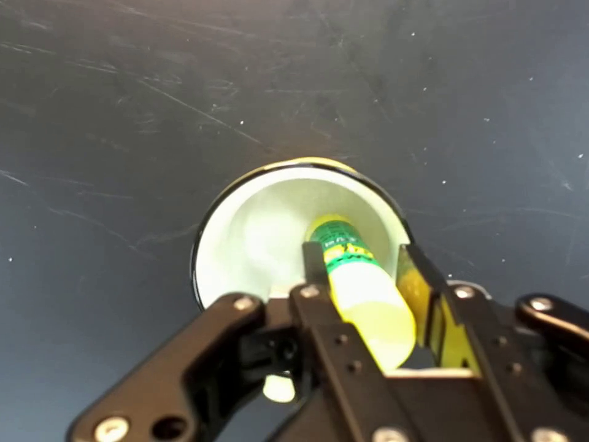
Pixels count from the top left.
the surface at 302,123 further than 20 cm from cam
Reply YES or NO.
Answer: YES
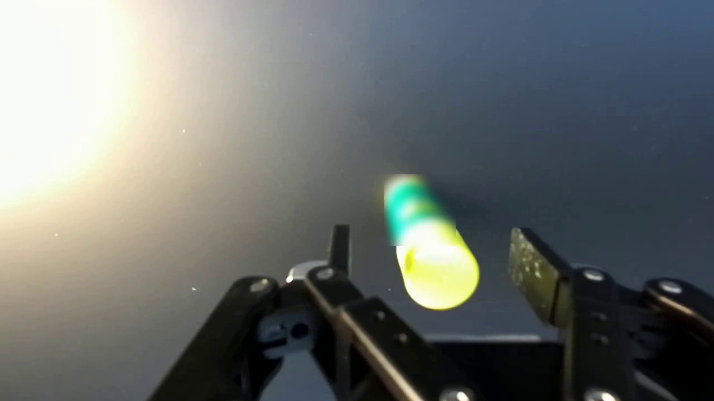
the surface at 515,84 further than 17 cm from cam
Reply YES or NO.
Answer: YES
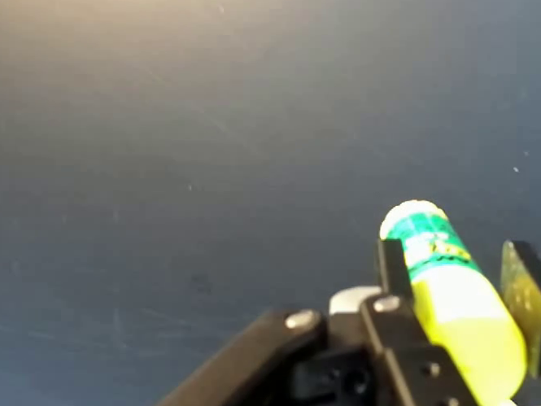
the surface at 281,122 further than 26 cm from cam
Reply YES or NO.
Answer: YES
